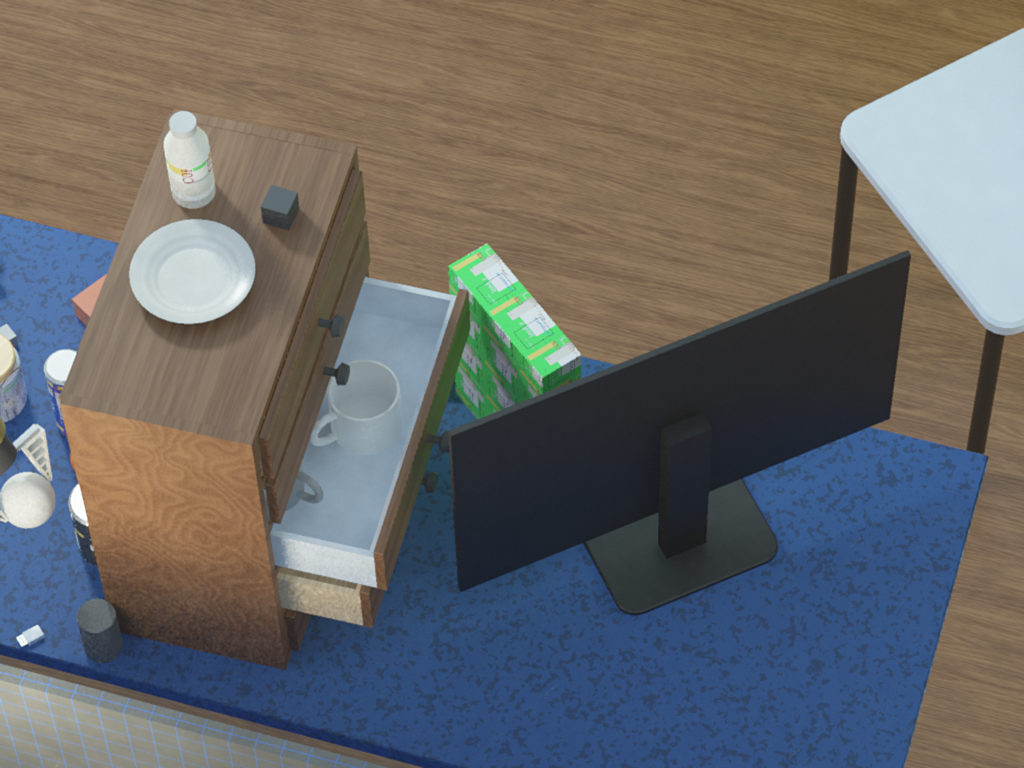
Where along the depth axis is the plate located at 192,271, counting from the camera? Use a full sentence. The plate located at 192,271 has a depth from the camera of 4.11 meters.
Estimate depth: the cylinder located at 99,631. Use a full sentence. The photo places the cylinder located at 99,631 at a depth of 4.38 meters.
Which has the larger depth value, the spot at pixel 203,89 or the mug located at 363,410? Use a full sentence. Comparing the mug located at 363,410 and the spot at pixel 203,89, the more distant object is the spot at pixel 203,89.
